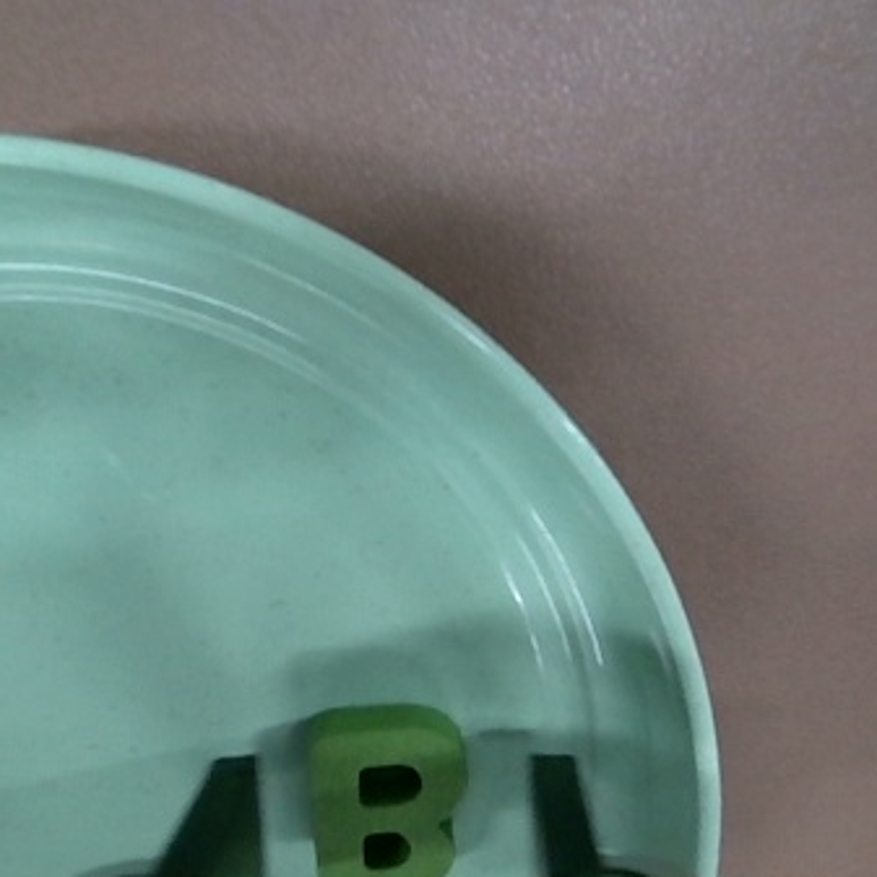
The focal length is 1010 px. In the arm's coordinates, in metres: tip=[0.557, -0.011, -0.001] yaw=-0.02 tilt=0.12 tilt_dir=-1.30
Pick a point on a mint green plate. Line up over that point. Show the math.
Mint green plate: at (50, 469)
Where the gripper would land: (392, 807)
Offset right in the image ≈ -0.049 m
Offset up in the image ≈ 0.058 m
Image right, in the arm's axes = (cos(yaw), sin(yaw)) = (cos(-0.02), sin(-0.02)) = (1.000, -0.020)
Image up, in the arm's axes = (-sin(yaw), cos(yaw)) = (0.020, 1.000)
Move = offset right × image right + offset up × image up = -0.049 × (1.000, -0.020) + 0.058 × (0.020, 1.000) = (-0.048, 0.059) m
New position = tip + move = (0.557, -0.011) + (-0.048, 0.059) = (0.509, 0.048) m
Length of the move = √((-0.048)² + 0.059²) = 0.076 m
Lined up already (within 0.02 m)? 0.076 ≥ 0.02, so no
